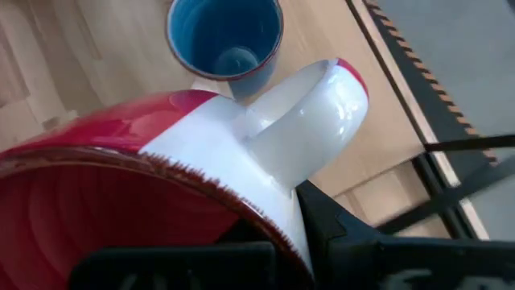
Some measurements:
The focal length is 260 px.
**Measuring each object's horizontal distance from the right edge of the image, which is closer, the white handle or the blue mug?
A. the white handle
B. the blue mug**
A.

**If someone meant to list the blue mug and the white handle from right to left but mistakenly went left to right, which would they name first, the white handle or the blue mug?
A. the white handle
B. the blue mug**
B.

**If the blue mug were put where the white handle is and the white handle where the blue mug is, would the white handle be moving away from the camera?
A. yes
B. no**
A.

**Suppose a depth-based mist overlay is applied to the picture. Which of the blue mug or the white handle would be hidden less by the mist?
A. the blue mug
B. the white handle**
B.

